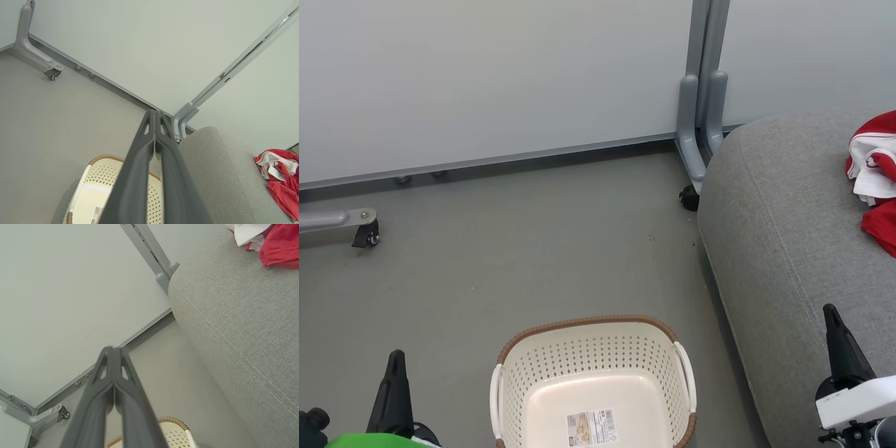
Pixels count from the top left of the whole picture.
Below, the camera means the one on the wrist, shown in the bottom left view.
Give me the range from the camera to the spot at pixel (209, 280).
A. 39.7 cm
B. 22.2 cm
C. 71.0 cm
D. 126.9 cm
A. 39.7 cm
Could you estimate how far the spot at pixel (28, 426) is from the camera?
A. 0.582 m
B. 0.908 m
B. 0.908 m
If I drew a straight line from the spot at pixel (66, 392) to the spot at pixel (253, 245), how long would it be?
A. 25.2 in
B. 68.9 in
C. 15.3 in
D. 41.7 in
D. 41.7 in
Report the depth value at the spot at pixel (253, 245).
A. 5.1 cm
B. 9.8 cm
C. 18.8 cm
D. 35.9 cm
D. 35.9 cm
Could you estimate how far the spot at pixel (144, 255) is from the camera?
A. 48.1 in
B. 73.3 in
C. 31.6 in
C. 31.6 in
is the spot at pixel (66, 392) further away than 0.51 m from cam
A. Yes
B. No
A. Yes
